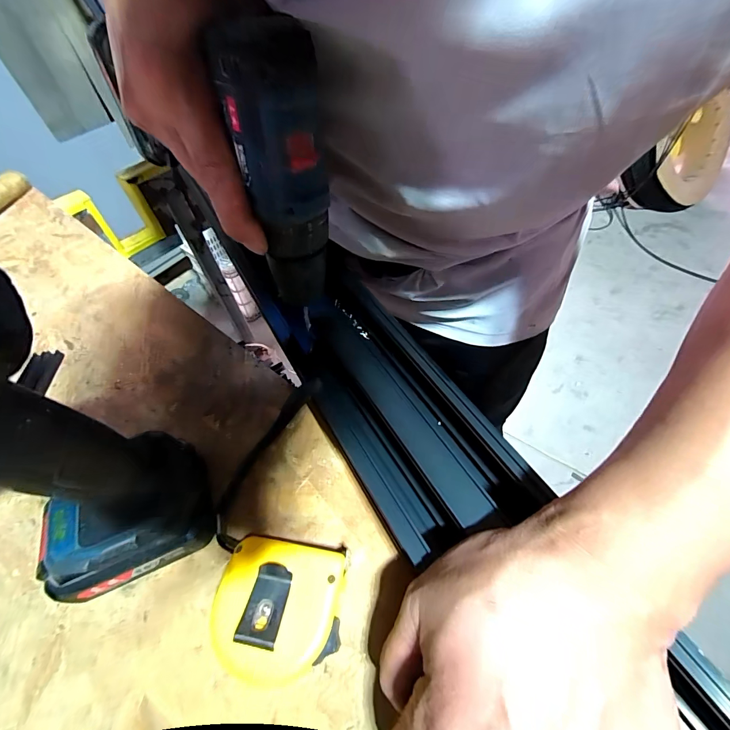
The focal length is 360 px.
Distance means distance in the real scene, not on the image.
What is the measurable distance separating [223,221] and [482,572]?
0.716 ft

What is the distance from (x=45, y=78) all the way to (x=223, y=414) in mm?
1399

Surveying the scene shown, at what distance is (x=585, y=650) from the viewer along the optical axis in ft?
0.430

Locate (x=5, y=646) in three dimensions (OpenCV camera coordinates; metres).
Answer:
(-0.208, 0.163, 0.208)

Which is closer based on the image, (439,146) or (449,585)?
(449,585)

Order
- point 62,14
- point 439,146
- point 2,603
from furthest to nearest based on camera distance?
point 62,14, point 2,603, point 439,146

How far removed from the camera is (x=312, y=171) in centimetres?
19.3

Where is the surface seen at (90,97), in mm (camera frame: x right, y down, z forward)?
(-866, -842, 1134)

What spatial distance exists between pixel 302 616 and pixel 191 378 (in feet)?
0.702

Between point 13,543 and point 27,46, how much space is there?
141.1 cm

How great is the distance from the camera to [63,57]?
1.049 metres

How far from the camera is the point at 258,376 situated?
311mm

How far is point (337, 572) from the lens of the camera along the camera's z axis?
0.642 feet

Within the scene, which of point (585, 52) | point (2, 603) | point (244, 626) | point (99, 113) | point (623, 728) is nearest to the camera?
point (623, 728)

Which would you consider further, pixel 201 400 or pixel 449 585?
pixel 201 400

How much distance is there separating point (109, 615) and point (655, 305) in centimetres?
193.1

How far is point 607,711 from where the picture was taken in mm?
123

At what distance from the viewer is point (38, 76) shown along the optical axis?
102.2 centimetres

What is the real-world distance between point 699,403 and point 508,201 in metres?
0.145

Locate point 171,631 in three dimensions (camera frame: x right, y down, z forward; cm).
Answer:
(-11.2, 15.4, 20.8)

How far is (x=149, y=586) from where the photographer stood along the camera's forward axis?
222 millimetres

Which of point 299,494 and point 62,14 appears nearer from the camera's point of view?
point 299,494

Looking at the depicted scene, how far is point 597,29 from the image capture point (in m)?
0.136
